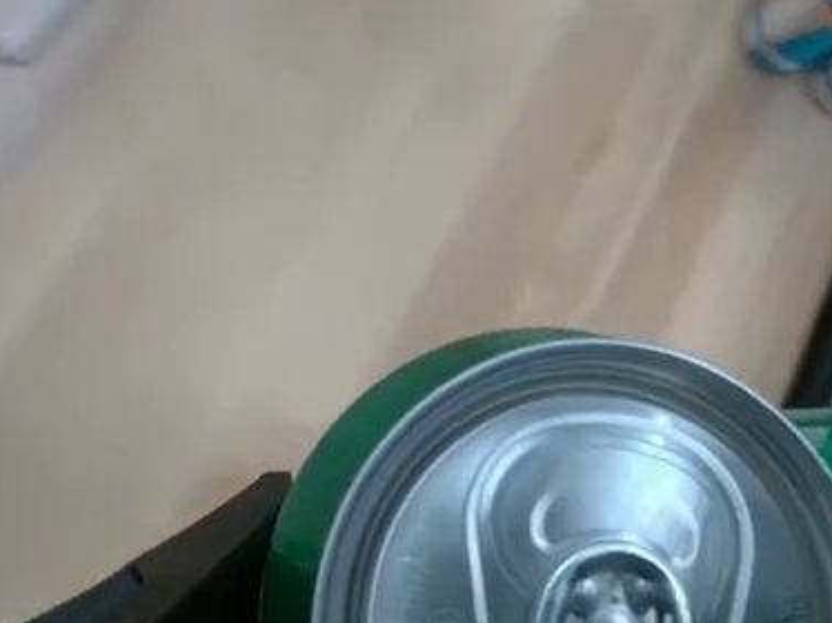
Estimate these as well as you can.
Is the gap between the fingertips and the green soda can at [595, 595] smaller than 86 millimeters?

yes

